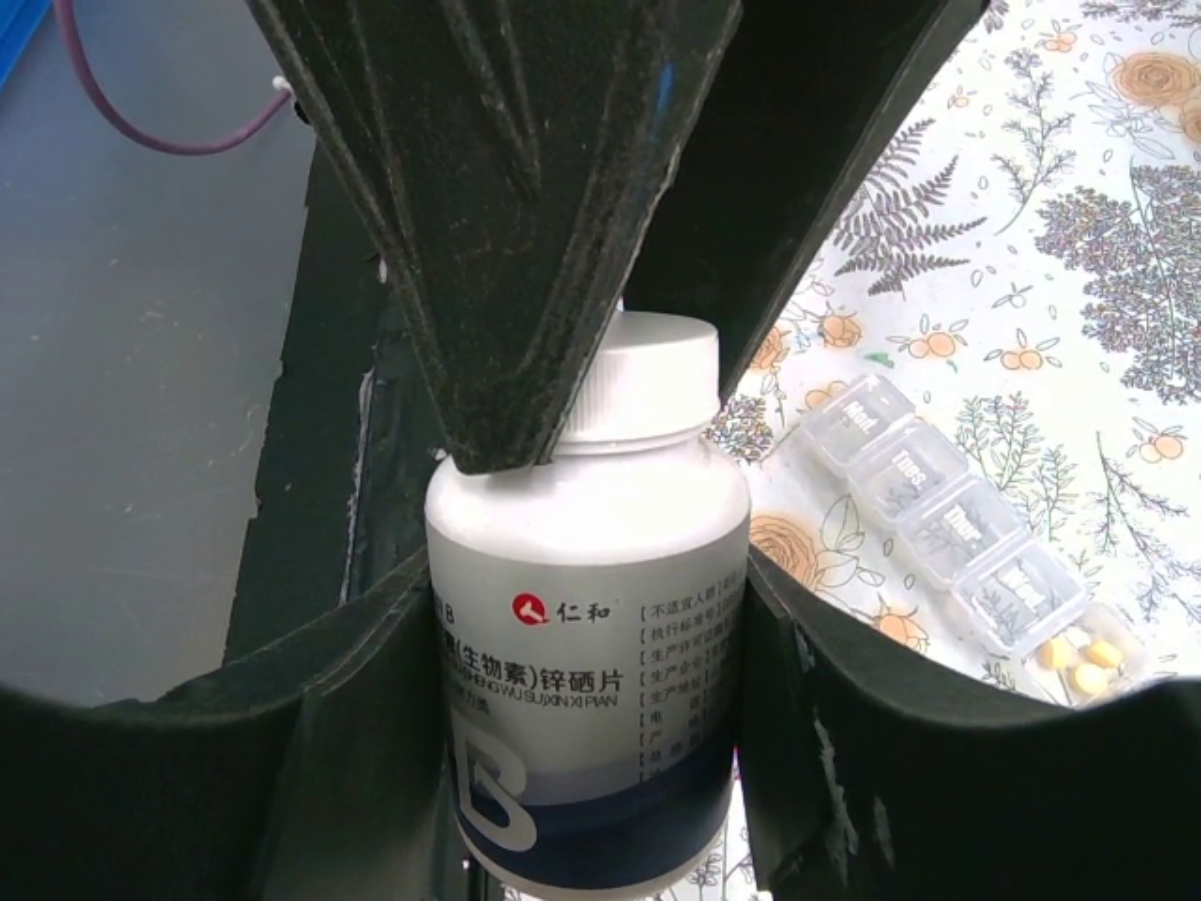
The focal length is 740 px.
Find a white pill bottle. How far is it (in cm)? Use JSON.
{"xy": [590, 571], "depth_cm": 9.4}
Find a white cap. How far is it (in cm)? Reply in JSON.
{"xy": [648, 385], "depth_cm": 9.3}
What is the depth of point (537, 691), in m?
0.100
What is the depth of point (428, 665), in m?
0.113
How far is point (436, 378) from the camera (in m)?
0.091
